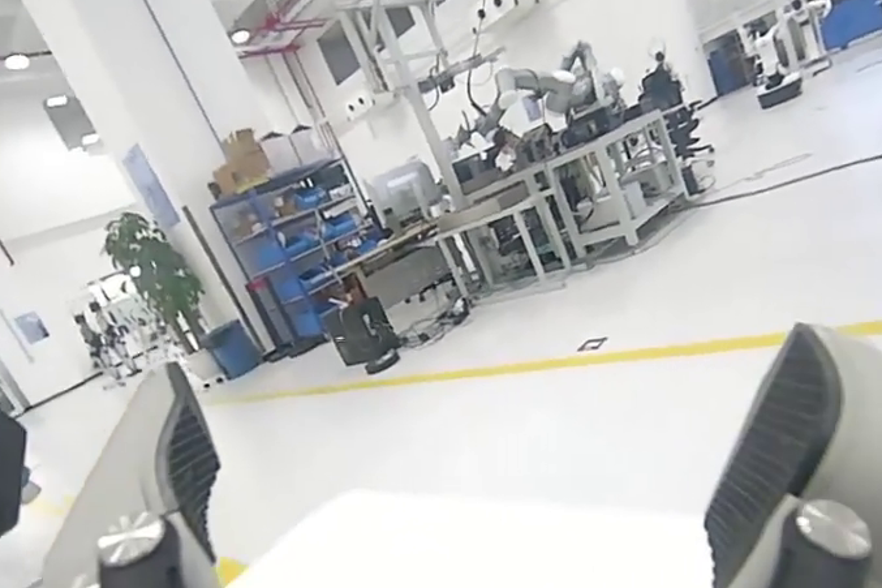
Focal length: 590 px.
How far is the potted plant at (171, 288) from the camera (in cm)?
511.9
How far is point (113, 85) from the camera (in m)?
4.56
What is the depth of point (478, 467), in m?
2.12
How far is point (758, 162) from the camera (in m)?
4.64
